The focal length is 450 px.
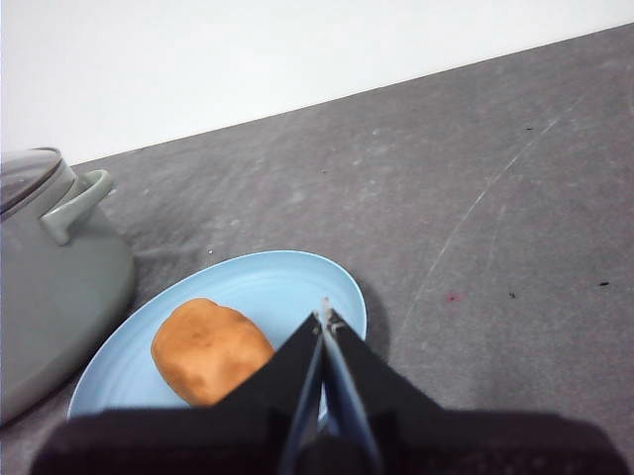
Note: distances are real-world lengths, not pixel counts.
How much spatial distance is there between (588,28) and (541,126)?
30.2 cm

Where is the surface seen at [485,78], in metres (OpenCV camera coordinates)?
(0.221, -0.217, 0.617)

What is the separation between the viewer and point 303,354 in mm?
99

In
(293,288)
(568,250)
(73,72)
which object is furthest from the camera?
(73,72)

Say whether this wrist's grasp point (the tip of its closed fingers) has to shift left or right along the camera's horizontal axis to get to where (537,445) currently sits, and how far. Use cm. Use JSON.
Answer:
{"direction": "right", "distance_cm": 2.5}

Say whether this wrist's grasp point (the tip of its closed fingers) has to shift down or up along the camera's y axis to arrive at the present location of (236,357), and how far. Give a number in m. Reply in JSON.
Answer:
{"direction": "down", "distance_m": 0.040}

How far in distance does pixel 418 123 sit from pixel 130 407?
0.44 meters

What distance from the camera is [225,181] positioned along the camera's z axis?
598 millimetres

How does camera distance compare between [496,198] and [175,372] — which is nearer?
[175,372]

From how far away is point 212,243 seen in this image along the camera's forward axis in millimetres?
463

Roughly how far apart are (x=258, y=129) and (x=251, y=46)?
135mm

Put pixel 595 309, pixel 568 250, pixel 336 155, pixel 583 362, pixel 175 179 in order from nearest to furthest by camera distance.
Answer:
1. pixel 583 362
2. pixel 595 309
3. pixel 568 250
4. pixel 336 155
5. pixel 175 179

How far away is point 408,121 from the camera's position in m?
0.58

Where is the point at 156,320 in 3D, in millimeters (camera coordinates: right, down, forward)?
(-131, 65, 348)

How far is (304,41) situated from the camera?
0.72 metres

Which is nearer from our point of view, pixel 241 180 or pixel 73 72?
pixel 241 180

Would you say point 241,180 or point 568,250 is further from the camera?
point 241,180

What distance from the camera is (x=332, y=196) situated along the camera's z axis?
0.47m

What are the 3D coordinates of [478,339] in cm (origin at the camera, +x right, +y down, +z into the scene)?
(9.1, 6.1, 26.5)

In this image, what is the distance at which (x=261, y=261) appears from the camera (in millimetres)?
367

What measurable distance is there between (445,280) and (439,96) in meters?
0.38

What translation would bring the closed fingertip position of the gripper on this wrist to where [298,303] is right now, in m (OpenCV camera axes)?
(-0.019, 0.024, 0.199)

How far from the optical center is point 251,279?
0.36 metres

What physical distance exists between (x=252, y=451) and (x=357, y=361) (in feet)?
0.15

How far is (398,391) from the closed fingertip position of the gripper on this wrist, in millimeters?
51

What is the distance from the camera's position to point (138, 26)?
75.0 cm

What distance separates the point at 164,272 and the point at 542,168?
365mm
